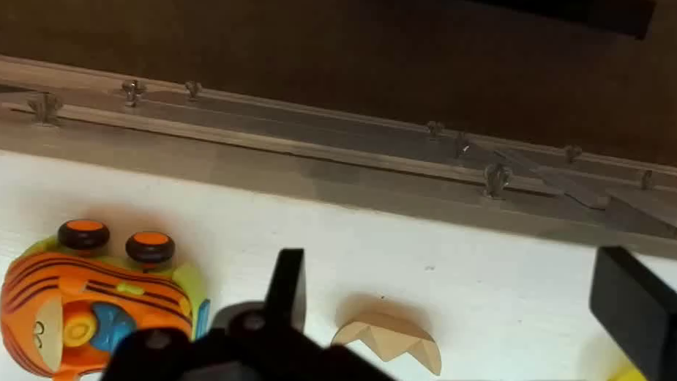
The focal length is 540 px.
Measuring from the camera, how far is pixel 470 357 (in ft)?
1.212

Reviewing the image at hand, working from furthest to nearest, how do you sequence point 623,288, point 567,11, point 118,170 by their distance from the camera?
point 567,11
point 118,170
point 623,288

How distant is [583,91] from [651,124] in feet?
0.542

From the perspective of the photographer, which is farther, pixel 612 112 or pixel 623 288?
pixel 612 112

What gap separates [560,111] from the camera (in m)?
1.155

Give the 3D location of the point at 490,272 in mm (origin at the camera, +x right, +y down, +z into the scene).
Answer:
(101, 55, 355)

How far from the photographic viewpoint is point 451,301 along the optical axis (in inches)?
14.22

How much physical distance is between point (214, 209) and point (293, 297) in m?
0.238

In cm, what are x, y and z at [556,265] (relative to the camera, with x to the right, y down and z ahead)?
(14.4, 5.0, 35.2)

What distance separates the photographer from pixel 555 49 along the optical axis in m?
1.121

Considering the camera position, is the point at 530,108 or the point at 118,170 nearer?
the point at 118,170

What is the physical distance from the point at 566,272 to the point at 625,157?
95.9 cm

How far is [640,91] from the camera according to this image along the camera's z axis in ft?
3.712

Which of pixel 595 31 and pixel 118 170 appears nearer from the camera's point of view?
pixel 118 170

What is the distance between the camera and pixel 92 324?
0.323 meters

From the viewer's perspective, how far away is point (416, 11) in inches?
44.13

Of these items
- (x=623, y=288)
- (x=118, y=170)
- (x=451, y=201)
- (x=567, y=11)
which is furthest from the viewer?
(x=567, y=11)

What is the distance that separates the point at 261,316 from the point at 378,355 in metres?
0.258

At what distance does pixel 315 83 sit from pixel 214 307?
0.867 m

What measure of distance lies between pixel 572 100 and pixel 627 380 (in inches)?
35.73

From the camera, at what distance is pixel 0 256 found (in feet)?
1.206

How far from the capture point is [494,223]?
0.359m

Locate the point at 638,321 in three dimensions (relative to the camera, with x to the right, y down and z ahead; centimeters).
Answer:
(7.6, 3.3, 13.4)
